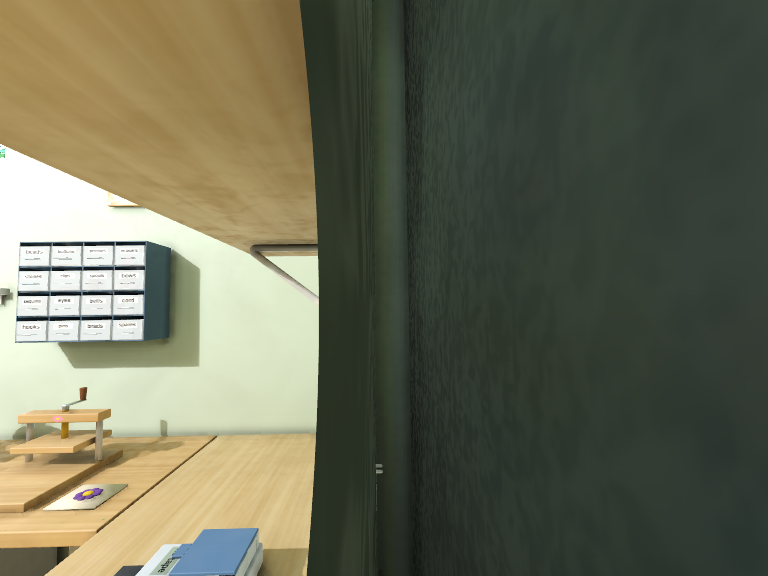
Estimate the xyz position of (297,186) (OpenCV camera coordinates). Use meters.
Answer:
(-0.064, -0.075, 0.268)

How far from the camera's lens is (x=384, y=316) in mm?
1307

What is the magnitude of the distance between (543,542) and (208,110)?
0.34m

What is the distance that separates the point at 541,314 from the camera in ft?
0.84

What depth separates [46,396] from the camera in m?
1.27

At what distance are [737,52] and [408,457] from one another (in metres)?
1.34

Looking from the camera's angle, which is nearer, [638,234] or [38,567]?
[638,234]

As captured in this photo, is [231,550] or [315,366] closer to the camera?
[231,550]

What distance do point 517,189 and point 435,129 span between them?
17.82 inches

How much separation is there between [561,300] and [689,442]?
0.11m

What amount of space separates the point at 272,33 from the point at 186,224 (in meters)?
0.31

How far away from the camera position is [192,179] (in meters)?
0.25

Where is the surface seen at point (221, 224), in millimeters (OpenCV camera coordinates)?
(-170, -67, 381)

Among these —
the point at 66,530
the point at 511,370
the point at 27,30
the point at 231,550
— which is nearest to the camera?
the point at 27,30

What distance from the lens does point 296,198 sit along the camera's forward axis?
29.6 centimetres

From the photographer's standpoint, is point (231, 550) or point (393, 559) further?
point (393, 559)

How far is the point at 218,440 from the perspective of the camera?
1214mm

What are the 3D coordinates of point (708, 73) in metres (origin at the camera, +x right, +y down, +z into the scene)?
(0.113, -0.075, 0.127)

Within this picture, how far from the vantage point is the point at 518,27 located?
292mm

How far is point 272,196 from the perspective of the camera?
0.952ft

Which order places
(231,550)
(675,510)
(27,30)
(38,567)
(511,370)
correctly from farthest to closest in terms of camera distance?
1. (38,567)
2. (231,550)
3. (511,370)
4. (675,510)
5. (27,30)

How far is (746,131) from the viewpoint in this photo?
0.11m

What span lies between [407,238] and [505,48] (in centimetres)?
100.5
